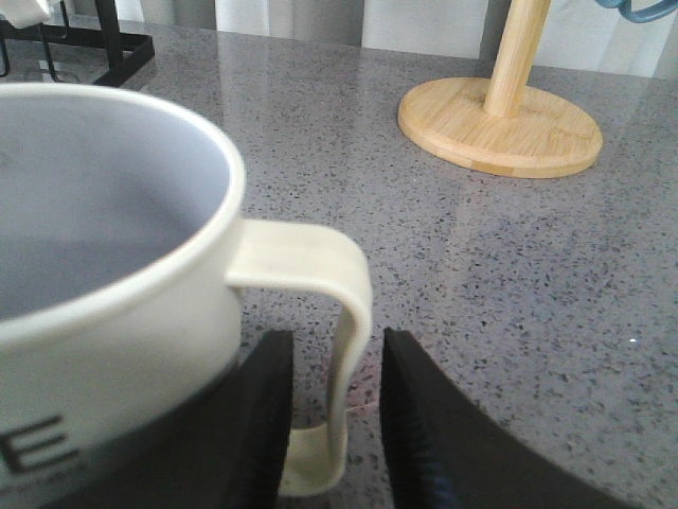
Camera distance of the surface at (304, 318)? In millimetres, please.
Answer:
200 mm
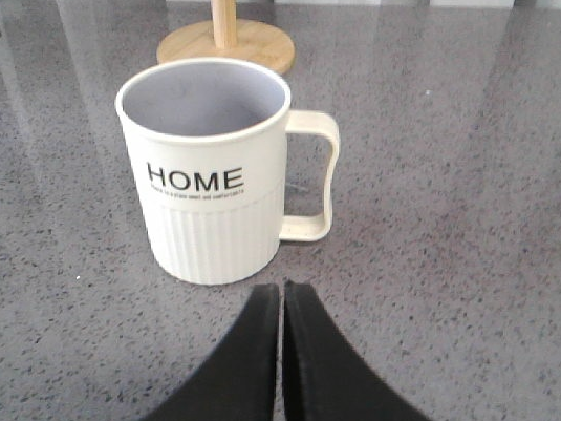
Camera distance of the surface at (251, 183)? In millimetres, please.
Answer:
243 mm
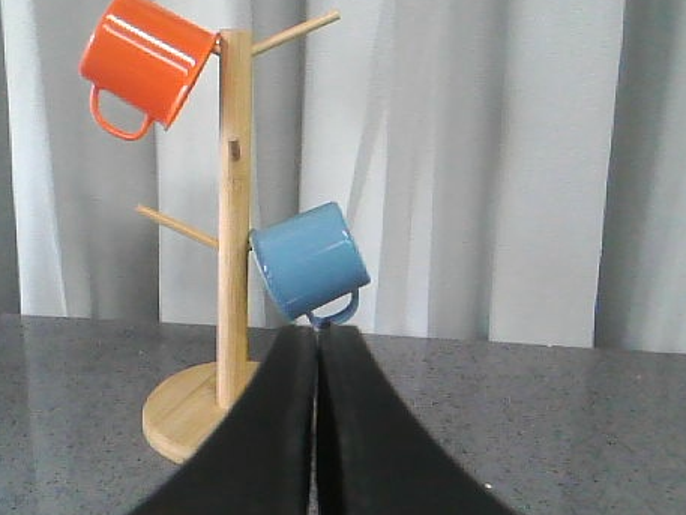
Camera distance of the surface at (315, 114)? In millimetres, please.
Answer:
639 mm
